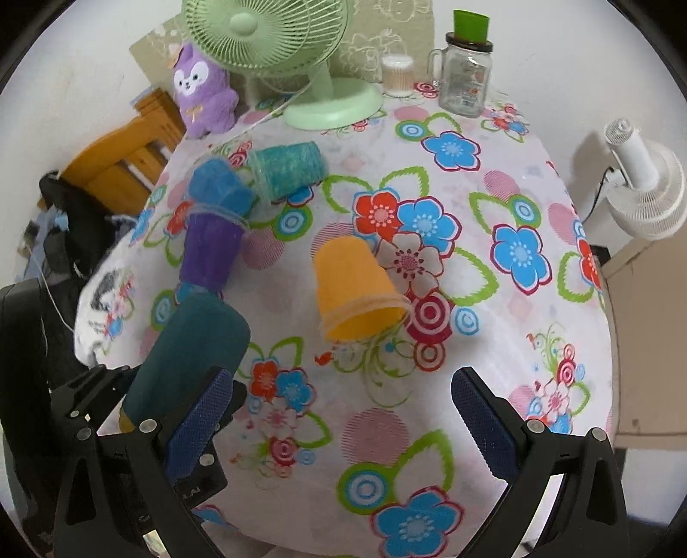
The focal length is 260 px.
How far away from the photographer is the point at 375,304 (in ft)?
0.582

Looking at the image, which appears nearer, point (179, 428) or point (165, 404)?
point (179, 428)

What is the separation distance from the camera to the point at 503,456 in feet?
0.200

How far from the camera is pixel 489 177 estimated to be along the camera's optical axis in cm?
27.8

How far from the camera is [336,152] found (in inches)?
13.03

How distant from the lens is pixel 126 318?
30.2 cm

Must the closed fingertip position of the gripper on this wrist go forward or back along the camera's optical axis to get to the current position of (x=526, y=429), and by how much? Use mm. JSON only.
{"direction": "back", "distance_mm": 68}

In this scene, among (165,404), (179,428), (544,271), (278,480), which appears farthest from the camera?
(544,271)

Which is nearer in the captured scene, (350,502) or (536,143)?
(350,502)

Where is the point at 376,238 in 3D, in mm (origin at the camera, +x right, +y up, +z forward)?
(37, 58, 271)

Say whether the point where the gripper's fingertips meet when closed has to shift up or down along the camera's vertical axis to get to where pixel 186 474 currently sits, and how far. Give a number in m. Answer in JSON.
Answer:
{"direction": "down", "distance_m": 0.025}

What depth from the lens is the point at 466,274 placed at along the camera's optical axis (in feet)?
0.794

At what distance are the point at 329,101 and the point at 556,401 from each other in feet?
1.682

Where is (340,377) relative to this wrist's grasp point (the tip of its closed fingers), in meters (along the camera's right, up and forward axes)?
(-0.002, -0.039, 0.102)

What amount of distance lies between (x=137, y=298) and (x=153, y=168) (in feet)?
1.640

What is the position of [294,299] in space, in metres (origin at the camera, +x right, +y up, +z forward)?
(-0.048, -0.006, 0.264)

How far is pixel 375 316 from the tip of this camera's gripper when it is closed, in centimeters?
9.6

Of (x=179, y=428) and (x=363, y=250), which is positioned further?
(x=363, y=250)

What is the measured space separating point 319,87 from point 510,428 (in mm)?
475

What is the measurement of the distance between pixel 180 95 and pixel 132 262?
332 mm

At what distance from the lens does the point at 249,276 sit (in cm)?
28.4

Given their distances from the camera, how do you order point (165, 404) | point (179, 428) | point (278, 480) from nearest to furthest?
point (179, 428) < point (165, 404) < point (278, 480)

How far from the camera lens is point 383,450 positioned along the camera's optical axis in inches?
7.93

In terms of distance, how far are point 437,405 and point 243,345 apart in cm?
16.9

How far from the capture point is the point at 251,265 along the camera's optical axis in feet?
0.945

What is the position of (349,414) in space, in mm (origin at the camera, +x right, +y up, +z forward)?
(7, -107, 218)

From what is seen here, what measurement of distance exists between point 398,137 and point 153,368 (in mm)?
384
